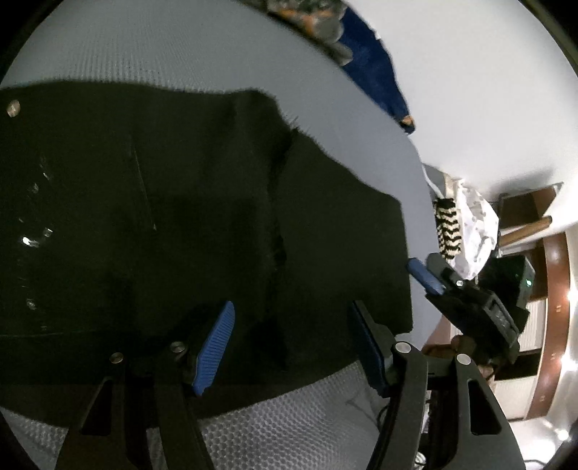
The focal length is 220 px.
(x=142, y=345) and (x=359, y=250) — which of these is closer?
(x=142, y=345)

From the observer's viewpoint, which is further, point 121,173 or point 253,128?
point 253,128

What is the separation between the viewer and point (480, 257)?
959 mm

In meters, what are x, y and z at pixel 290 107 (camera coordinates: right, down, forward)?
(0.001, -0.158, 0.223)

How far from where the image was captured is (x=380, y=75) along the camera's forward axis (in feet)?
1.256

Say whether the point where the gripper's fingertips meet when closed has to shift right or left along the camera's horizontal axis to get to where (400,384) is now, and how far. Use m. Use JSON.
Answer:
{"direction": "right", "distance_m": 0.037}

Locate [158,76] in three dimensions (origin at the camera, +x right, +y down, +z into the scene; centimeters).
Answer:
(-11.0, -14.1, 12.2)

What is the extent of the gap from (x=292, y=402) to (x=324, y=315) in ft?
0.272

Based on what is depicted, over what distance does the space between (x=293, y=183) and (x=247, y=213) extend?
5.6 centimetres

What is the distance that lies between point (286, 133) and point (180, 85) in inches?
4.12

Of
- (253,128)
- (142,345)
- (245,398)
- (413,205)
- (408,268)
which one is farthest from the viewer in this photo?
(413,205)

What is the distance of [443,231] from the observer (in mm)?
755

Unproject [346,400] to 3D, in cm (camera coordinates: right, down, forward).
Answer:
(6.5, 17.6, 20.3)

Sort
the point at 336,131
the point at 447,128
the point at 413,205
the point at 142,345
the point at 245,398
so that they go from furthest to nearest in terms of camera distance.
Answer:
the point at 447,128 → the point at 413,205 → the point at 336,131 → the point at 245,398 → the point at 142,345

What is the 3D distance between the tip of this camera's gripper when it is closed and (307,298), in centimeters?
4.2

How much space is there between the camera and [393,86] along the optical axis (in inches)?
16.93

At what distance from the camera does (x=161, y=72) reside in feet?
0.405

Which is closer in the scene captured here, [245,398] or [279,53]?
[245,398]

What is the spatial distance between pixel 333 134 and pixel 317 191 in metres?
0.125

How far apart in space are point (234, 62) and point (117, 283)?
0.780 feet

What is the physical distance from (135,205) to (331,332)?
173 mm

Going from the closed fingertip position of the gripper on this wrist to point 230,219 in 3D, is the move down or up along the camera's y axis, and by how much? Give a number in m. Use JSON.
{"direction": "up", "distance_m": 0.051}

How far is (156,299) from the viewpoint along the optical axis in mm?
102

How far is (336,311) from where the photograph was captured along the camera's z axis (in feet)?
0.619

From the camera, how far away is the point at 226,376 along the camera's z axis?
11.6cm

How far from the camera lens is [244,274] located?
13.9 centimetres

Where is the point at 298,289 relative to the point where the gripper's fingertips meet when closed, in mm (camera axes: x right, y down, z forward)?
(7, -1, 35)
